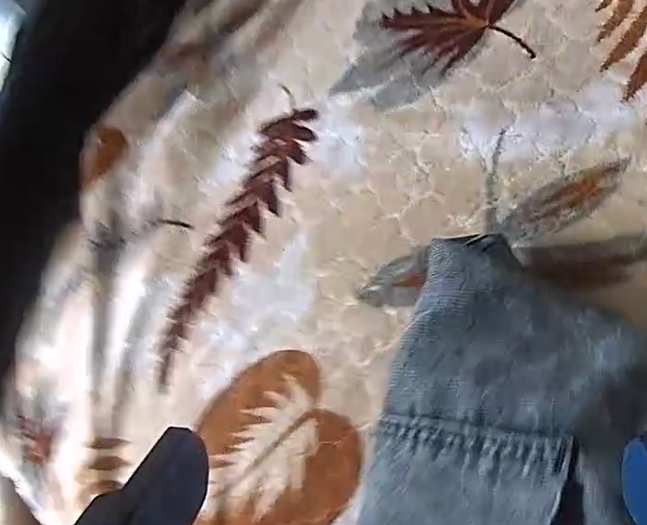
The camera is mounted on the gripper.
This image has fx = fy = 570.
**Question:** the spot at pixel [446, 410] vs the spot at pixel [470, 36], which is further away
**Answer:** spot at pixel [470, 36]

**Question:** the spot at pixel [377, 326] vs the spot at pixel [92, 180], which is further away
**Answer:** spot at pixel [92, 180]

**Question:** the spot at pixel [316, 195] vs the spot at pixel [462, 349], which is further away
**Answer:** spot at pixel [316, 195]

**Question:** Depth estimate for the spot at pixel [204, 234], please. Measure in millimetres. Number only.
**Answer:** 421

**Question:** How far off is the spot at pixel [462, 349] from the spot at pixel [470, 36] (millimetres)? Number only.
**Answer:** 223

